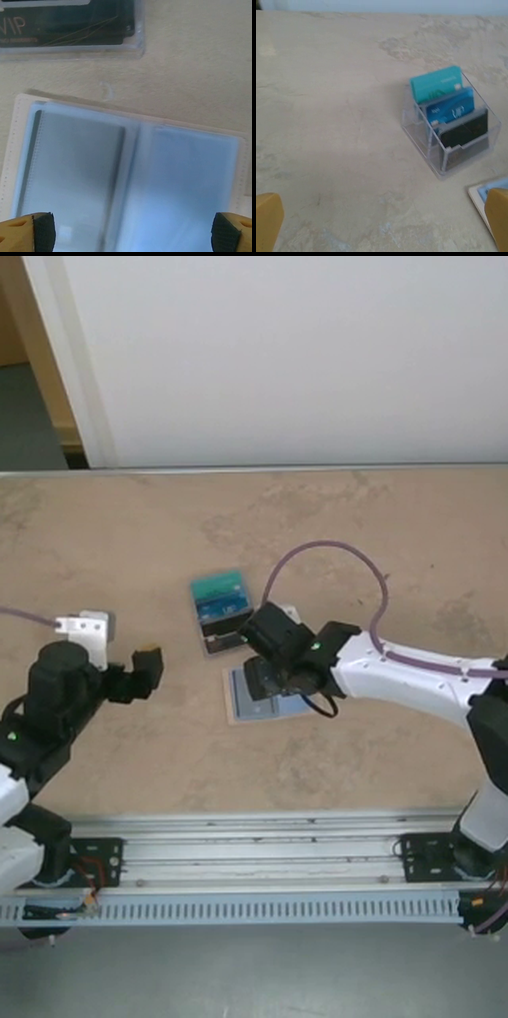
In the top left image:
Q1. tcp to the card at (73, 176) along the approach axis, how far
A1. 2.1 inches

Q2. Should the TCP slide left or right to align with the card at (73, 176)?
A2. left

